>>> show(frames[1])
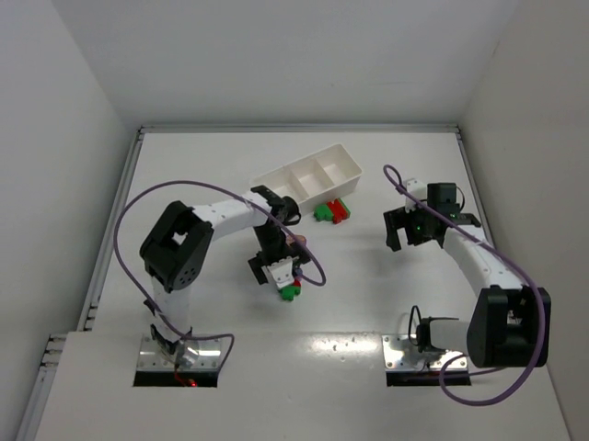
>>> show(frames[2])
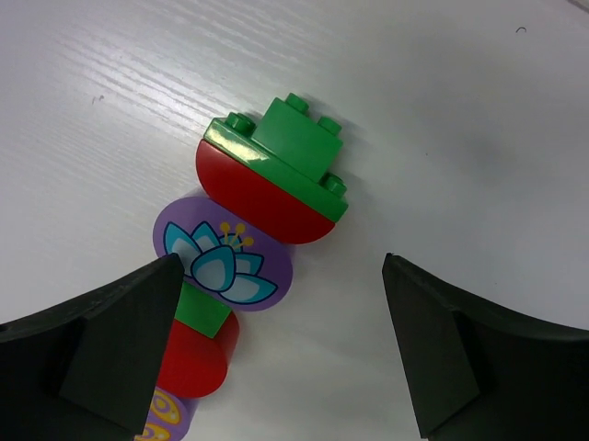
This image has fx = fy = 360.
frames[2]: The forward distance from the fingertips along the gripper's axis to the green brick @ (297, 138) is three centimetres.
